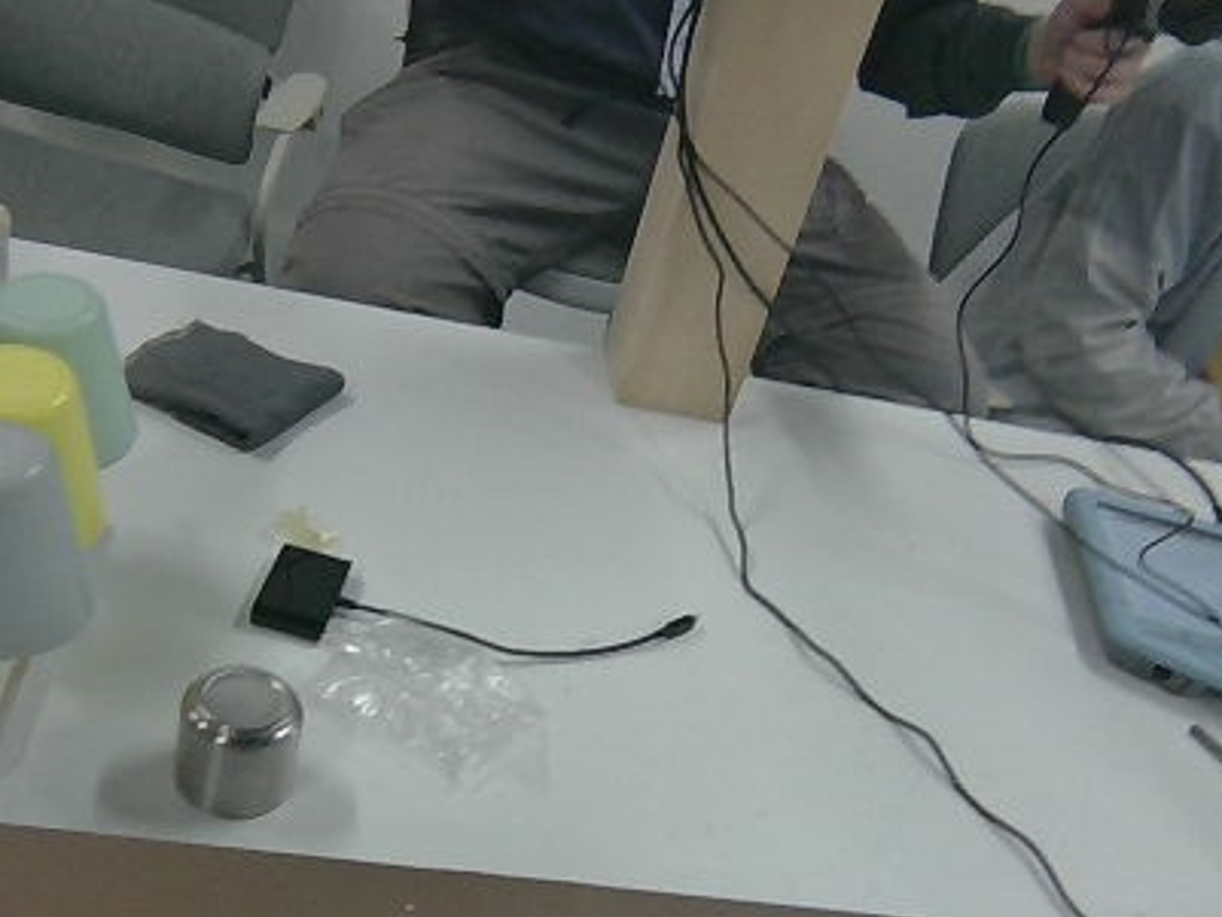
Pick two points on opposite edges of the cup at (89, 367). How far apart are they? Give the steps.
Physical size: about 9.4 cm
Edge pixels: (13, 278), (134, 420)
Apparent size = sqrt((134 - 13)^2 + (420 - 278)^2) = 187 px
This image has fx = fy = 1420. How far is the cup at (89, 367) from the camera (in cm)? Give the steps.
Depth = focal length * physical size / apparent size = 1420 * 9.4 / 187 = 71.4 cm
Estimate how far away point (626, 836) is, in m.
0.746
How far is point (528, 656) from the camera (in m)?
0.845
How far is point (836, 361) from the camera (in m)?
1.349
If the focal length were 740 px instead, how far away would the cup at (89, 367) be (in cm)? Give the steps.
Depth = focal length * physical size / apparent size = 740 * 9.4 / 187 = 37.2 cm
